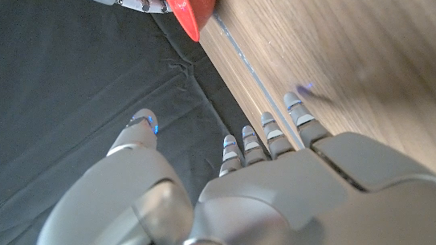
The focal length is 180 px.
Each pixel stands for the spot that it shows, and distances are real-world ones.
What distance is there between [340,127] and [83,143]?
631mm

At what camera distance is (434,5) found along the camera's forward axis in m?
0.07

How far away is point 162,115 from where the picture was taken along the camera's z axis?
53.9 centimetres

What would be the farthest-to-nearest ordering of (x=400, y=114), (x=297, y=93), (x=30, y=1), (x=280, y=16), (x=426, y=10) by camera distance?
(x=30, y=1), (x=297, y=93), (x=280, y=16), (x=400, y=114), (x=426, y=10)

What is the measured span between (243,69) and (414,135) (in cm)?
25.0

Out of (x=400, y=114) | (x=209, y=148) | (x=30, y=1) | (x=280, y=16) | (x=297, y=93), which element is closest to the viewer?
(x=400, y=114)

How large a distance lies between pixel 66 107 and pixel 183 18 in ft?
1.60

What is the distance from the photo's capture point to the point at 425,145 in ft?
0.32

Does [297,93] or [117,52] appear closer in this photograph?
[297,93]

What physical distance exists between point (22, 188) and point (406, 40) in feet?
2.67

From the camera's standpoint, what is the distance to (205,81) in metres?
0.55

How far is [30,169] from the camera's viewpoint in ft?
1.78

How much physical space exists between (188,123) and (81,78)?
34.9 cm

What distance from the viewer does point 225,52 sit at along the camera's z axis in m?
0.36

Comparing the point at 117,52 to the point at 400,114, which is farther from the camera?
the point at 117,52

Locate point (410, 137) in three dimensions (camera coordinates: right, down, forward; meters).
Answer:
(0.119, 0.008, 0.104)

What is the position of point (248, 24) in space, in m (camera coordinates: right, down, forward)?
(0.037, -0.108, 0.211)

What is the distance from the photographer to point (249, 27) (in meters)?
0.21

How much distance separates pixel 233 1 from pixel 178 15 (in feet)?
0.39

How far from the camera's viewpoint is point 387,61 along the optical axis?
0.302 feet

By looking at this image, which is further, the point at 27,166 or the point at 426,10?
the point at 27,166

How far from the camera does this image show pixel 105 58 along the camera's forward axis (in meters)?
0.57

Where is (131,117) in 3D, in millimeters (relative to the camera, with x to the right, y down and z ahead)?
(-254, -16, 543)
